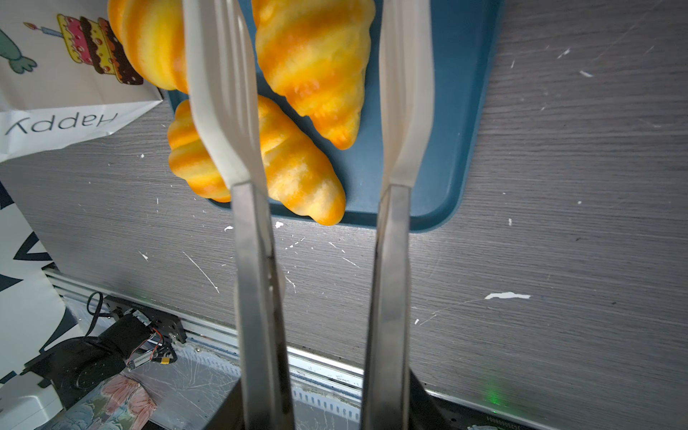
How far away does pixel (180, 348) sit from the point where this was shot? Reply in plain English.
Somewhere near 48.3 cm.
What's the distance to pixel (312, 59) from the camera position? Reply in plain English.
14.1 cm.
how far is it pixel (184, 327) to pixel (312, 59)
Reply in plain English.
It's about 49.1 cm.
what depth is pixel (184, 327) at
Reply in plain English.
Close to 45.1 cm.
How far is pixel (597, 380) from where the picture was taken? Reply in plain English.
I'd say 22.9 cm.
